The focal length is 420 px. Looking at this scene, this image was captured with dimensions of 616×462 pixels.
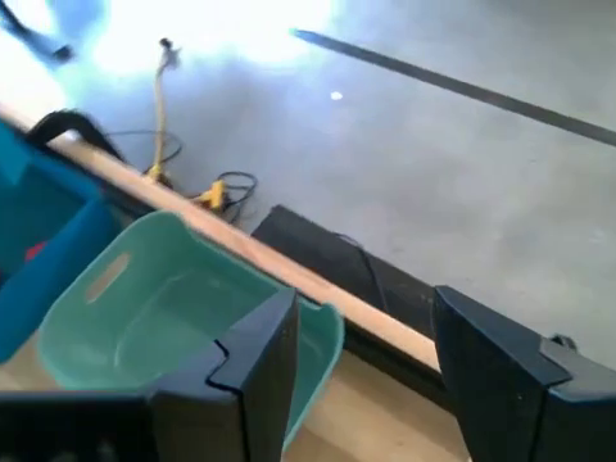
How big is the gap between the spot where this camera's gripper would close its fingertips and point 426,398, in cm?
26.4

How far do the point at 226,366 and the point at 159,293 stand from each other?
1.191 feet

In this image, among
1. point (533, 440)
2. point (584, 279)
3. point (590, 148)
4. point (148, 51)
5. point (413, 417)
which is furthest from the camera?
point (148, 51)

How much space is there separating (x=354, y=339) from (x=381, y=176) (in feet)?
4.115

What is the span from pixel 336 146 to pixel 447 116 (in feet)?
1.532

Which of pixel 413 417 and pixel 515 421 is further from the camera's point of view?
pixel 413 417

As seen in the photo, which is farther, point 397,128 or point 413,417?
point 397,128

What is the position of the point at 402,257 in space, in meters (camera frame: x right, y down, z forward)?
(0.314, 0.087, 1.365)

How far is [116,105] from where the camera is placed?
195.2 cm

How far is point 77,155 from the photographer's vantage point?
50.7 centimetres

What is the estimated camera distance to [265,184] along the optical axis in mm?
1608

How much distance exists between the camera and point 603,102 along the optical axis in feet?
5.257

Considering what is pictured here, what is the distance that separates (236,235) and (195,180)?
51.14 inches

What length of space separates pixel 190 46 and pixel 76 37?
0.691 m

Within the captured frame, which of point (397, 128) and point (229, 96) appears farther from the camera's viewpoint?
point (229, 96)

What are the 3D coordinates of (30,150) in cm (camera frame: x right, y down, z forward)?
(-31.7, -9.2, 48.8)

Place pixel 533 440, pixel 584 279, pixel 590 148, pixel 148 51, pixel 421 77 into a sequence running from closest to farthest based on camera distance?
pixel 533 440
pixel 584 279
pixel 590 148
pixel 421 77
pixel 148 51

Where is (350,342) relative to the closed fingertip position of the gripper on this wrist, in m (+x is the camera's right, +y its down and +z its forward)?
(0.021, 0.075, 0.242)

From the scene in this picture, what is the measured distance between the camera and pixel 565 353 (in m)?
0.066

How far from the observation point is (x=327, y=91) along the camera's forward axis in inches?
71.55

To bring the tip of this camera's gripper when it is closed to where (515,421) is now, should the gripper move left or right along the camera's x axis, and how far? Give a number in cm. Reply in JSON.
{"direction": "right", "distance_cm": 1.7}

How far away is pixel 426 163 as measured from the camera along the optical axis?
5.069 ft

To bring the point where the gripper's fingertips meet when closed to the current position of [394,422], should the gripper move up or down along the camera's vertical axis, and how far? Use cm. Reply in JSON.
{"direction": "down", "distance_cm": 13.4}

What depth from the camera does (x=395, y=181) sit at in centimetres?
152.3

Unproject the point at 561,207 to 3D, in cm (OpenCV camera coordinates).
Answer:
(87.1, -8.1, 138.0)

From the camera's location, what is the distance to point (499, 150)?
1.533 metres

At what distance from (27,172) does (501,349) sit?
59.1 cm
